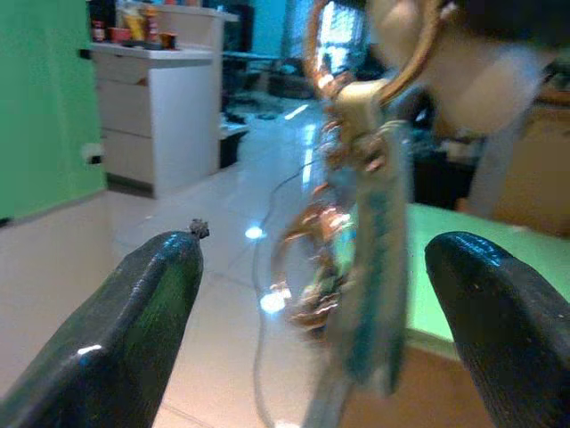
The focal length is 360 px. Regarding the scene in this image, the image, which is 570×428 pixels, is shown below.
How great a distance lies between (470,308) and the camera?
0.082m

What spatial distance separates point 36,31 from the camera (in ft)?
1.788

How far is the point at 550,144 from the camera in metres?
0.843

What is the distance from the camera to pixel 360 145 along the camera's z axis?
0.076m

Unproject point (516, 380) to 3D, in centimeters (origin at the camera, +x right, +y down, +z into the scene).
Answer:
(4.2, 3.1, 6.7)

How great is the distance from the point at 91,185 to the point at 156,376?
748 mm

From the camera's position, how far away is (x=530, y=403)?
0.206ft

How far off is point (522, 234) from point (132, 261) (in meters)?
0.897

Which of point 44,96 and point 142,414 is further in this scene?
point 44,96

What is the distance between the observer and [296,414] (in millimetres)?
885

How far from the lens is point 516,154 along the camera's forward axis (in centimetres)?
86.7

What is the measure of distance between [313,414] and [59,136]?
0.826 meters

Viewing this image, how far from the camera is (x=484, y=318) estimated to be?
0.252 ft

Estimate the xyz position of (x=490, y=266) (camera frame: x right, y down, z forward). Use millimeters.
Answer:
(42, 11, 75)

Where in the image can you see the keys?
(356,258)

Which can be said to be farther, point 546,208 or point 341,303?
point 546,208

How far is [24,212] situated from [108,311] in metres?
0.674

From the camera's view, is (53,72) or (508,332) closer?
(508,332)
